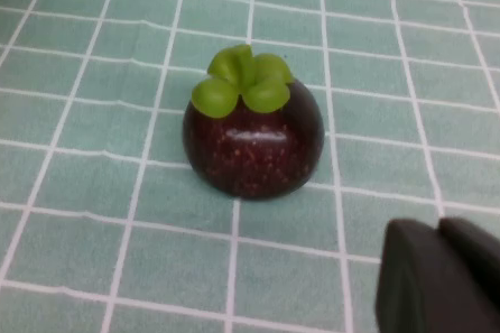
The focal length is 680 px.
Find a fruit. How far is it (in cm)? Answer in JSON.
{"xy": [252, 129], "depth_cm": 29.3}
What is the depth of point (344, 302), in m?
0.28
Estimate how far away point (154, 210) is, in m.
0.32
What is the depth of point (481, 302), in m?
0.09
